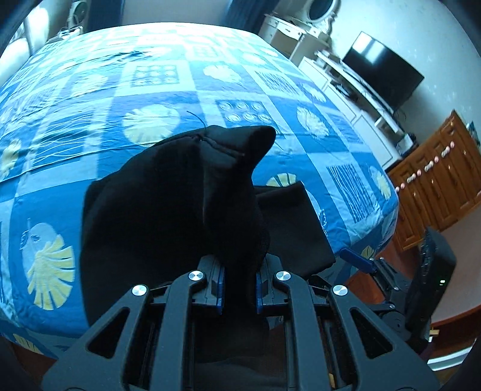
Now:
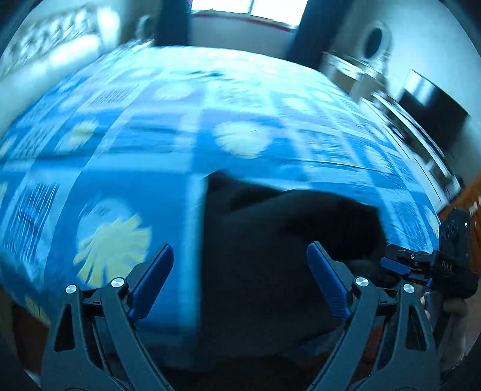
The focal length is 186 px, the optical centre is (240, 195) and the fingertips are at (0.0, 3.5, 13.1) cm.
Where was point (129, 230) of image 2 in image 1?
[56, 253]
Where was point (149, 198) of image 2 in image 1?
[66, 214]
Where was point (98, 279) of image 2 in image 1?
[49, 304]
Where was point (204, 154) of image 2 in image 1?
[111, 152]
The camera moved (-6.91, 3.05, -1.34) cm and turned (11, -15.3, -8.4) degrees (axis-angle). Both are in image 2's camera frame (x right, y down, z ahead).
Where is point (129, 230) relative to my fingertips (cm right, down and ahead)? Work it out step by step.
Same point in image 1: (56, 253)
Lens distortion: too large to triangulate
Depth by eye ~ 21.9 cm
Right of the camera ~ -15.2 cm
Down from the camera ~ 4.9 cm
Offset = (right, down, depth) - fingertips = (-15.2, 4.9, 21.9) - (0.0, 3.5, 13.1) = (-15.2, 1.4, 8.8) cm
Between the fingers? no
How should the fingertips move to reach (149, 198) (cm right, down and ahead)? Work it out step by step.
Same point in image 1: (66, 214)
Lens distortion: too large to triangulate
Depth by eye ~ 25.6 cm
Right of the camera ~ -13.6 cm
Down from the camera ~ 0.4 cm
Offset = (right, down, depth) - fingertips = (-13.6, 0.4, 25.6) - (0.0, 3.5, 13.1) = (-13.6, -3.1, 12.5) cm
Between the fingers? no
